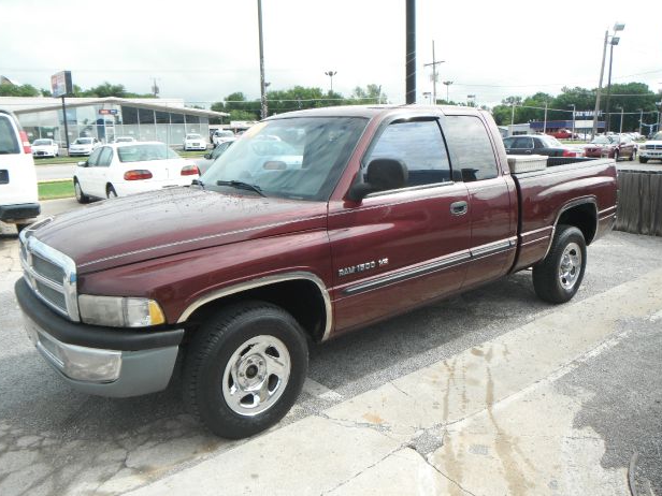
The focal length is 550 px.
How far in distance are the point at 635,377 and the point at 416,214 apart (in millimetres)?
1949

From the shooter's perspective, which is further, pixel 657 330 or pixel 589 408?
pixel 657 330

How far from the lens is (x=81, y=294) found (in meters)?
2.64

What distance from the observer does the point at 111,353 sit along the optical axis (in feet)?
8.63

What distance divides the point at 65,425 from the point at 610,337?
4.18m

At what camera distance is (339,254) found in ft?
10.9

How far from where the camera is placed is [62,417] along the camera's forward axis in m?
3.38

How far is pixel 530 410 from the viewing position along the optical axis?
342 cm

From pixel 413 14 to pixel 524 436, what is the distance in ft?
34.0

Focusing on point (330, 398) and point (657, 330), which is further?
point (657, 330)

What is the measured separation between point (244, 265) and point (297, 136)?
136 centimetres

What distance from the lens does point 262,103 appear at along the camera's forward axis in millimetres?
20807

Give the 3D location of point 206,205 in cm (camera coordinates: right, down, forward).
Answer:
(-76, -26, 336)

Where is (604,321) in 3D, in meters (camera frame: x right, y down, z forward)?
(2.49, 0.67, 5.02)

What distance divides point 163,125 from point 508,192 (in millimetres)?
57248

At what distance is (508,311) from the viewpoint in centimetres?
529

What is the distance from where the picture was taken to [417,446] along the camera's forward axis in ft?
9.93

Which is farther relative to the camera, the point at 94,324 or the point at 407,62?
the point at 407,62

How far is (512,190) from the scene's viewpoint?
4.59 m

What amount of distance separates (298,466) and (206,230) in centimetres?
133

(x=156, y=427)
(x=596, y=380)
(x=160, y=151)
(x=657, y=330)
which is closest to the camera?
(x=156, y=427)

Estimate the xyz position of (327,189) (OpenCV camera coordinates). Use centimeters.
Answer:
(-2, -37, 343)

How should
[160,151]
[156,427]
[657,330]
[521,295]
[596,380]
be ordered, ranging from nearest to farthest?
[156,427], [596,380], [657,330], [521,295], [160,151]
